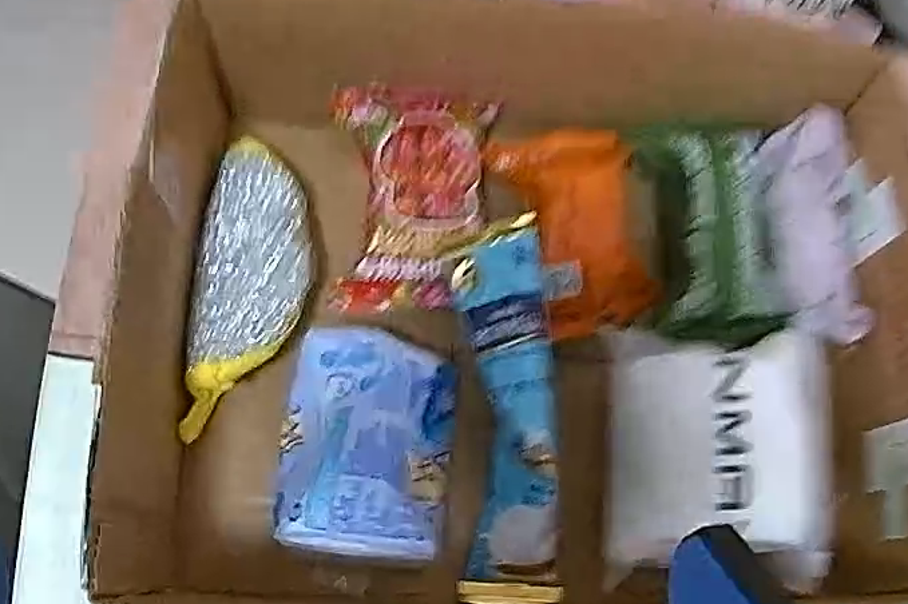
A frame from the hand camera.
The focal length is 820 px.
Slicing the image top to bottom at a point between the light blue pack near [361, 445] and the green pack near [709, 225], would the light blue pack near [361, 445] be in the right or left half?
left
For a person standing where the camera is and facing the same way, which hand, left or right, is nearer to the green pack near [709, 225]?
right
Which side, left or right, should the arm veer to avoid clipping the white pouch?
left
